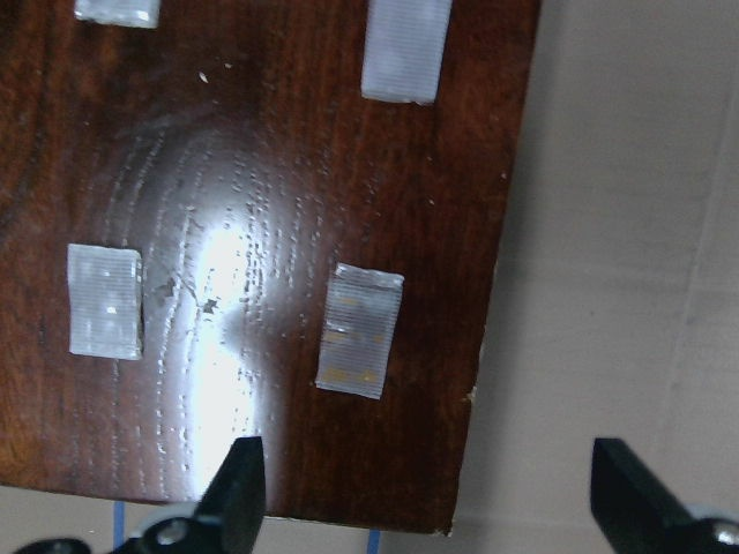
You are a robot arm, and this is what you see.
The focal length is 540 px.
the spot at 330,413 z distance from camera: 26cm
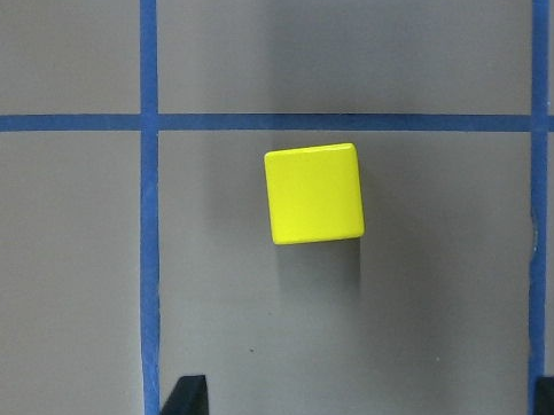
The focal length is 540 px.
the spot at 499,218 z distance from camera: 32cm
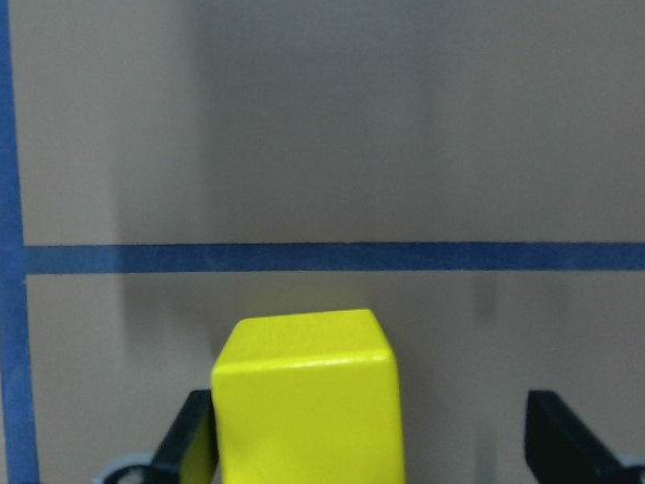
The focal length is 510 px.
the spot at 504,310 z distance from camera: 19cm
